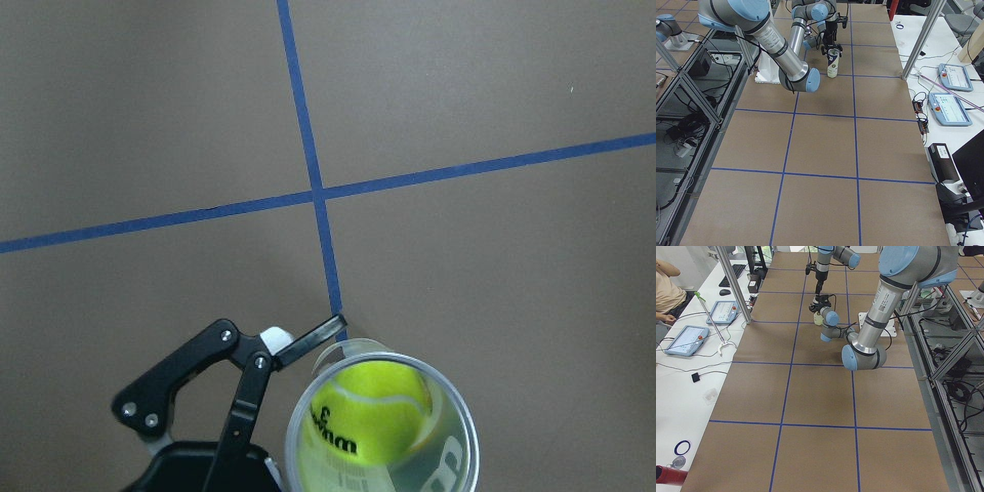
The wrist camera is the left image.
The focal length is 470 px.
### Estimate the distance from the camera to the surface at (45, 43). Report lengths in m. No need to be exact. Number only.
0.43

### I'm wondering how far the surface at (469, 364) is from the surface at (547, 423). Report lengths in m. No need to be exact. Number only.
0.08

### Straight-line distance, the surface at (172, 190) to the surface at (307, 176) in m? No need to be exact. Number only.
0.12

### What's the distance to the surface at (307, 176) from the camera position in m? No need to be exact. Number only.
0.41

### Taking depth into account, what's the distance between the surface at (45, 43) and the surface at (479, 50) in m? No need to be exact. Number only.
0.40

